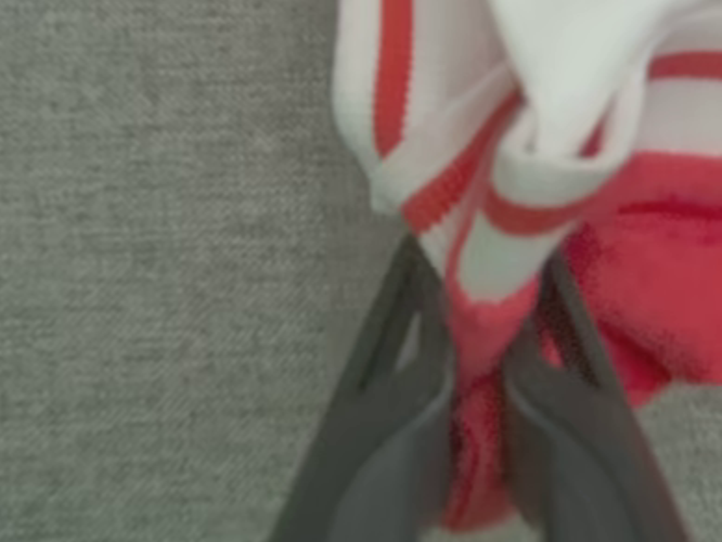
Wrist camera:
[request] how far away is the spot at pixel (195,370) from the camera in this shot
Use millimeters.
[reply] 128
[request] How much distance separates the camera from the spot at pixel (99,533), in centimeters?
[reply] 12.7
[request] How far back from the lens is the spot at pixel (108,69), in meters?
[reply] 0.131
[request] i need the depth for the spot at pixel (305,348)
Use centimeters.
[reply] 12.9
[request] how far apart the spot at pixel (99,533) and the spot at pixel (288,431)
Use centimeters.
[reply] 2.8
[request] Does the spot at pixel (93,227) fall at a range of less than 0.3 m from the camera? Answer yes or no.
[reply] yes
